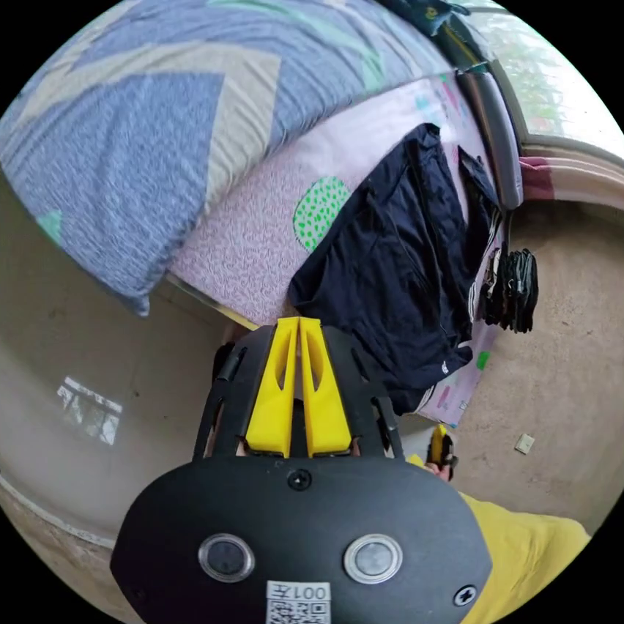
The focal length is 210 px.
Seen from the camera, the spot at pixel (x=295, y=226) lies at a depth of 0.271 metres.
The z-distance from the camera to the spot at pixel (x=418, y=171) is 0.378 metres.
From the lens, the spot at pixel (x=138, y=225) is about 0.124 metres away.
